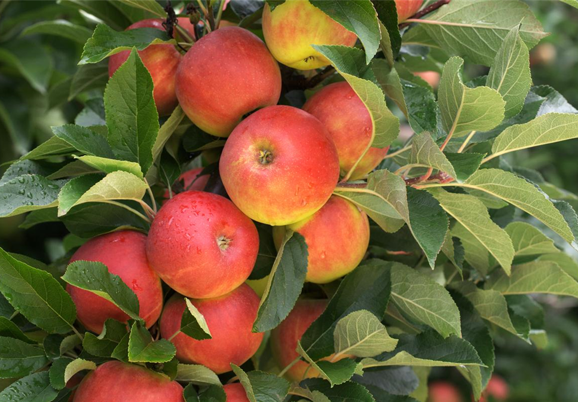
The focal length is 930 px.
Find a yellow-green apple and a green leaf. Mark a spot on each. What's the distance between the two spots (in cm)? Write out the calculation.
Yellow-green apple: at (280, 166), depth ≈ 57.3 cm
Green leaf: at (365, 93), depth ≈ 56.4 cm
Offset in the image plane ≈ 6.8 cm
Depth offset = 57.3 − 56.4 = 0.9 cm
Straight-line distance = √(offset in the image plane² + depth offset²) = √(6.8² + 0.9²) = 6.9 cm
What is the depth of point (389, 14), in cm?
59.9
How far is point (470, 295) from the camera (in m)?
0.692
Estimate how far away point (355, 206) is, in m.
0.624
